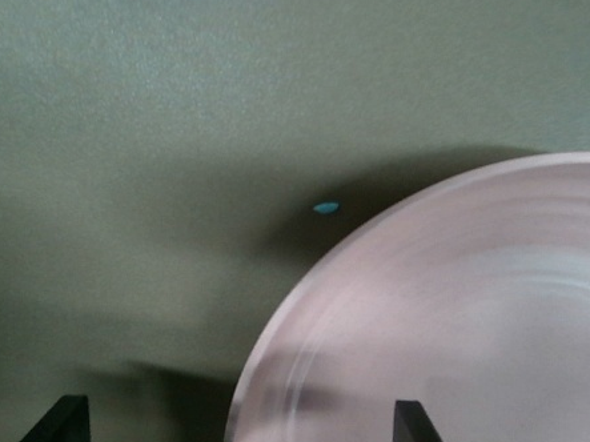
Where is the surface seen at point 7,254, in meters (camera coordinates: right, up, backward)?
(-0.096, -0.011, -0.168)

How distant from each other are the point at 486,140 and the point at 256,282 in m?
0.086

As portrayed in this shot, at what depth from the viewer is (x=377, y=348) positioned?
0.563 ft

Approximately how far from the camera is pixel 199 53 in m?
0.158

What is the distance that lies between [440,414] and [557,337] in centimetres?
4.6

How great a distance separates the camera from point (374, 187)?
166 mm

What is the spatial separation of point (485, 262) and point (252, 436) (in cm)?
9.4

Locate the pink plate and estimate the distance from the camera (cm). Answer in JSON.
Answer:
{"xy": [512, 348], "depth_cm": 17.2}

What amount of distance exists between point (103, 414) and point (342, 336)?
0.089 metres

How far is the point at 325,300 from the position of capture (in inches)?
6.36

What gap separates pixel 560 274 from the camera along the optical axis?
16.8cm

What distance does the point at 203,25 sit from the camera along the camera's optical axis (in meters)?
0.157

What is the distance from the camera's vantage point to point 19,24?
0.512 feet

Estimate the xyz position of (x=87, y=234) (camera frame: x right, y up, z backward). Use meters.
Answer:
(-0.068, -0.005, -0.167)

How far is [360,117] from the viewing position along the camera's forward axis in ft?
0.531
